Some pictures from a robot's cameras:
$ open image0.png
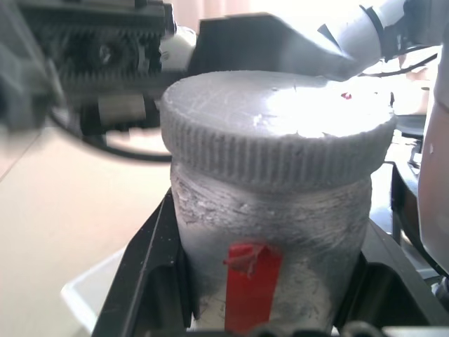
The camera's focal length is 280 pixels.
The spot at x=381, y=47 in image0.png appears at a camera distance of 25.3 cm.
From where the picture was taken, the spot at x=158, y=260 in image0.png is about 6.0 cm away.
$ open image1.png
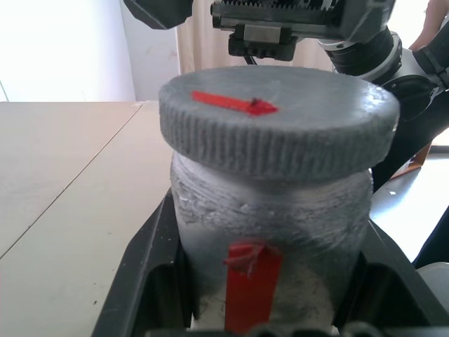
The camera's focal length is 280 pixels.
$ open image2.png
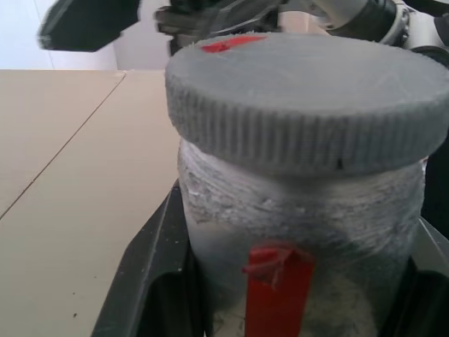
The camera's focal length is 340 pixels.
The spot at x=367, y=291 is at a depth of 6.0 cm.
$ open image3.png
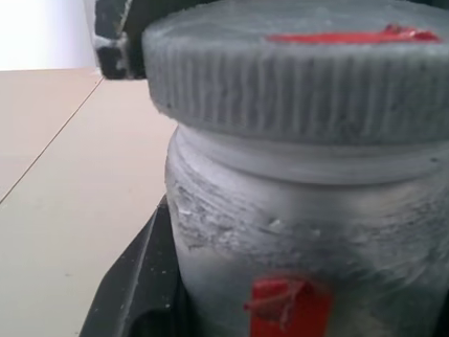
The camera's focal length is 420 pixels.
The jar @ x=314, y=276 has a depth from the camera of 5.4 cm.
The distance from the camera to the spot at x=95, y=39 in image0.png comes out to 8.8 cm.
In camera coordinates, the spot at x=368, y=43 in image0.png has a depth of 25.1 cm.
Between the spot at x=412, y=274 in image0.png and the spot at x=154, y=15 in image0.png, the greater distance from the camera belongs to the spot at x=154, y=15 in image0.png.
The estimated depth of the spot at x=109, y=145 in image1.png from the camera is 47.7 cm.
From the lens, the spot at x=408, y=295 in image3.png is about 5.6 cm away.
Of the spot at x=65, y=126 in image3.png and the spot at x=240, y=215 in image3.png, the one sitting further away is the spot at x=65, y=126 in image3.png.
